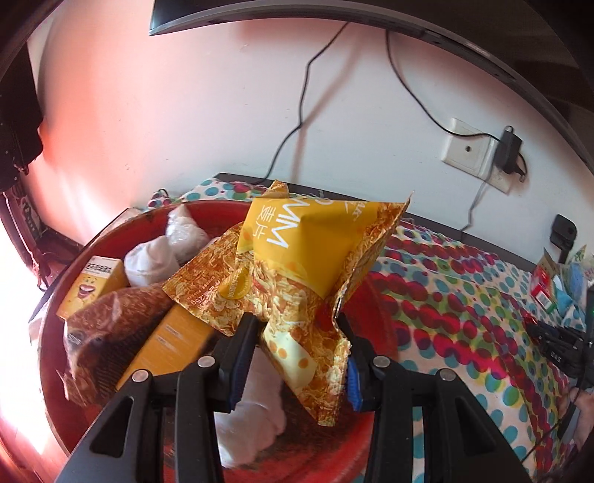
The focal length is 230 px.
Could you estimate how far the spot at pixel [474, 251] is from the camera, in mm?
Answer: 324 millimeters
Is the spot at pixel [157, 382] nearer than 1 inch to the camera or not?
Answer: No
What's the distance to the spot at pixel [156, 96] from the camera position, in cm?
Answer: 34.3 centimeters
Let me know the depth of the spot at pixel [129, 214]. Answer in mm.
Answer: 537 millimeters
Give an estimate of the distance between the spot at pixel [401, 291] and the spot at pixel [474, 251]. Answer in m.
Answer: 0.231 meters
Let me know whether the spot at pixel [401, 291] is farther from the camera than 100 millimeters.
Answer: Yes
